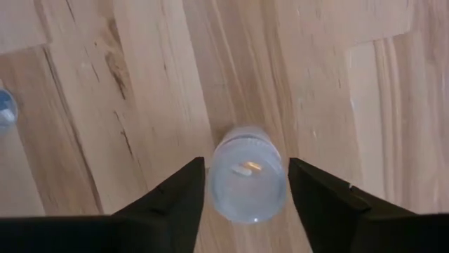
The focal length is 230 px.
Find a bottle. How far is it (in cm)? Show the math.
Location: (247, 179)
Endpoints: (209, 184), (282, 166)
Apparent span = sqrt((282 - 209)**2 + (184 - 166)**2) = 75 px
True span ~ 3.1 cm
Distance = focal length * true span / apparent span = 230 * 3.1 / 75 = 9.5 cm
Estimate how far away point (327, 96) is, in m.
0.140
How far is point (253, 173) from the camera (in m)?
0.092
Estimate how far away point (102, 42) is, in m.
0.148
